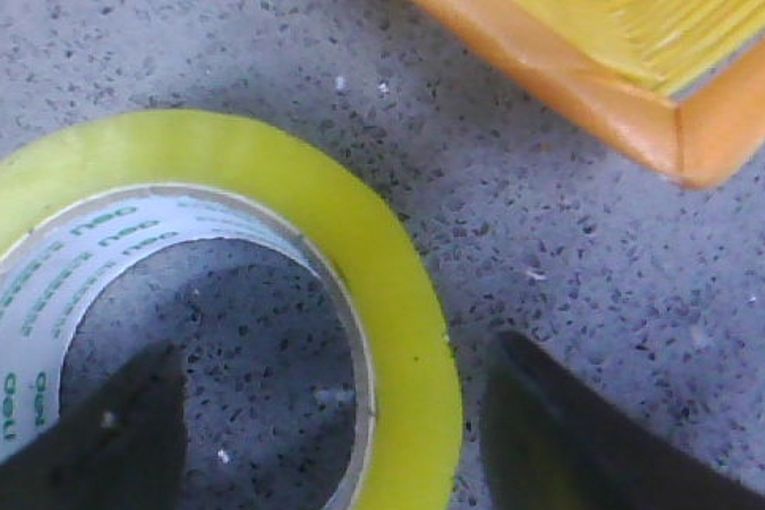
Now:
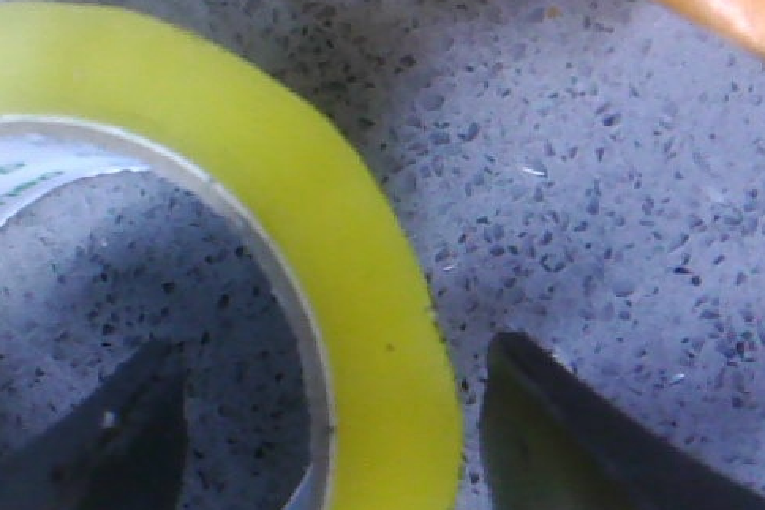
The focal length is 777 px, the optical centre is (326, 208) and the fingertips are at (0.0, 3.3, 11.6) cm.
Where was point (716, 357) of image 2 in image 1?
[667, 418]
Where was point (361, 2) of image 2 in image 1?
[406, 128]
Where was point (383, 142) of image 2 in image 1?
[415, 232]
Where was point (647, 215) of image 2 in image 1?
[615, 302]
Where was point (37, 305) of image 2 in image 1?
[140, 336]
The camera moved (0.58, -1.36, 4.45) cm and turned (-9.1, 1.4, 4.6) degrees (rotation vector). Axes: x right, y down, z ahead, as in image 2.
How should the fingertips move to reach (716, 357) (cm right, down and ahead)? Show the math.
Match in image 1: (667, 418)
Lens distortion: small
With the camera's turn undone = (667, 418) rotated by (9.1, -1.4, -4.6) degrees = (646, 263)
Parallax in y = 263 - 357 = -94 px
Pixels from centre = 263 - 208 = 55 px
Depth = (focal length × move down - pixels from centre × move ahead) / parallax = (777 × (-1.36) - 55 × 4.45) / (-94) = (-1056.72 - 244.75) / (-94) = -1301.47 / (-94) = 13.8 cm
Right of the camera = (x - centre x) × depth / focal length = (716 - 326) × 13.8 / 777 = 6.9 cm
Down from the camera = (y - centre y) × depth / focal length = (357 - 208) × 13.8 / 777 = 2.6 cm
From the fingertips = (right, down, depth) - fingertips = (6.9, 2.6, 13.8) - (0.0, 3.3, 11.6) = (6.9, -0.7, 2.2) cm
Between the fingers? no
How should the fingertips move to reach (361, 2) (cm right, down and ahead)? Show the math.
Match in image 1: (406, 128)
Lens distortion: small
With the camera's turn undone = (406, 128) rotated by (9.1, -1.4, -4.6) degrees = (377, -5)
Parallax in x = 377 - 361 = 16 px
Pixels from centre = 377 - 326 = 51 px
Depth = (focal length × move right - pixels from centre × move ahead) / parallax = (777 × 0.58 - 51 × 4.45) / 16 = (450.66 - 226.95) / 16 = 223.71 / 16 = 14.0 cm
Right of the camera = (x - centre x) × depth / focal length = (361 - 326) × 14.0 / 777 = 0.6 cm
Down from the camera = (y - centre y) × depth / focal length = (2 - 208) × 14.0 / 777 = -3.7 cm
From the fingertips = (right, down, depth) - fingertips = (0.6, -3.7, 14.0) - (0.0, 3.3, 11.6) = (0.6, -7.0, 2.4) cm
Between the fingers? no
